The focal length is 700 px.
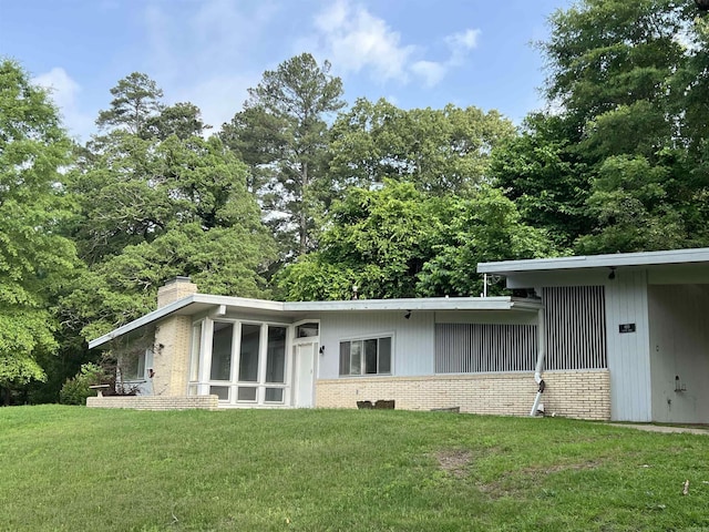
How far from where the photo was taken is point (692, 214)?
62.3 ft

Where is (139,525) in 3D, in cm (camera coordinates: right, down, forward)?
(-206, 248, 665)

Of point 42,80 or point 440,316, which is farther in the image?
point 42,80

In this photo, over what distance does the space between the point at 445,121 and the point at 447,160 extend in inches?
77.3

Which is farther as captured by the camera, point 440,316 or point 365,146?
point 365,146

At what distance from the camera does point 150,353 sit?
20812 millimetres

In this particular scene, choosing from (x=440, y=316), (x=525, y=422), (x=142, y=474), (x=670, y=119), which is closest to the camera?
(x=142, y=474)

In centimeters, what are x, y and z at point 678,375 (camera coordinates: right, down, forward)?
(590, 199, 1266)

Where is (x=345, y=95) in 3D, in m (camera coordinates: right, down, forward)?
(-0.60, -10.75, 43.97)

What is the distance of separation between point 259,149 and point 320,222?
12.5 m

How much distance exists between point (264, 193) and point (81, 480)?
111ft

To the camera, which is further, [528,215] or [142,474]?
[528,215]

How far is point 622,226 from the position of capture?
1856 centimetres

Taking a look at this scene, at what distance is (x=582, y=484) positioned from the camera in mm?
6480

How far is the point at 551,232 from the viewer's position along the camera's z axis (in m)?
21.7

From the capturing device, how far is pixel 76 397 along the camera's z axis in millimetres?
25469

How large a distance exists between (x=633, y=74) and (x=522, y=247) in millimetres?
5743

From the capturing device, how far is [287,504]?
688 cm

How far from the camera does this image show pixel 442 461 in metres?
8.09

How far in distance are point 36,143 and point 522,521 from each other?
26.7 m

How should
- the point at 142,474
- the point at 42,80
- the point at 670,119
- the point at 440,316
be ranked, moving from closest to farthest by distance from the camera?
1. the point at 142,474
2. the point at 440,316
3. the point at 670,119
4. the point at 42,80

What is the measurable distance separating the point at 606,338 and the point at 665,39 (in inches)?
494

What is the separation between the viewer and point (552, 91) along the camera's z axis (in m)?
23.8
